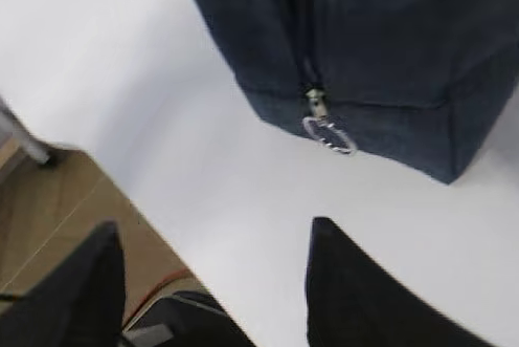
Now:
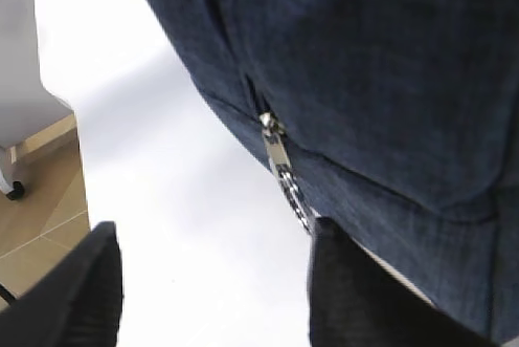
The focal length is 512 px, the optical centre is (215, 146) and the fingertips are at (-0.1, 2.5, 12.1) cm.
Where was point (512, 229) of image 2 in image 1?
[457, 103]
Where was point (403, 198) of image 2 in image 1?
[402, 108]
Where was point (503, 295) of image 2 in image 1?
[458, 140]
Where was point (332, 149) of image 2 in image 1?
[360, 96]
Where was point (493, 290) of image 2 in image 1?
[454, 141]
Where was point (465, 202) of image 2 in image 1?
[436, 97]
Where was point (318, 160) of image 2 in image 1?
[349, 106]
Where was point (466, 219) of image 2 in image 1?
[437, 105]
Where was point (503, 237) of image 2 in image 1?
[455, 108]
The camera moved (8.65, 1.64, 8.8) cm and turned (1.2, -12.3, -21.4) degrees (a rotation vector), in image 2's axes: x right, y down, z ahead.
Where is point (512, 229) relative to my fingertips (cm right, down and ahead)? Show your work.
In image 1: (457, 103)
Lens distortion: small
Corrected for the turn = (457, 103) rotated by (-1.2, 12.3, 21.4) degrees = (604, 235)
Disparity in x = 604 - 512 = 92 px
Pixels from centre = 604 - 215 = 389 px
Depth = (focal length * move right - pixels from centre * move ahead) / disparity = (512 * 8.65 - 389 * 8.8) / 92 = (4428.8 - 3423.2) / 92 = 1005.6 / 92 = 10.9 cm
Right of the camera = (x - centre x) * depth / focal length = (512 - 215) * 10.9 / 512 = 6.3 cm
Down from the camera = (y - centre y) * depth / focal length = (229 - 146) * 10.9 / 512 = 1.8 cm
From the fingertips = (right, down, depth) - fingertips = (6.3, 1.8, 10.9) - (-0.1, 2.5, 12.1) = (6.4, -0.7, -1.2) cm
Between the fingers? no
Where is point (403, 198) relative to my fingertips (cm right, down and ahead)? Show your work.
In image 1: (402, 108)
Lens distortion: small
Corrected for the turn = (402, 108) rotated by (-1.2, 12.3, 21.4) degrees = (536, 216)
Disparity in x = 536 - 403 = 133 px
Pixels from centre = 536 - 215 = 321 px
Depth = (focal length * move right - pixels from centre * move ahead) / disparity = (512 * 8.65 - 321 * 8.8) / 133 = (4428.8 - 2824.8) / 133 = 1604 / 133 = 12.1 cm
Right of the camera = (x - centre x) * depth / focal length = (403 - 215) * 12.1 / 512 = 4.4 cm
Down from the camera = (y - centre y) * depth / focal length = (198 - 146) * 12.1 / 512 = 1.2 cm
From the fingertips = (right, down, depth) - fingertips = (4.4, 1.2, 12.1) - (-0.1, 2.5, 12.1) = (4.5, -1.3, 0.0) cm
Between the fingers? maybe
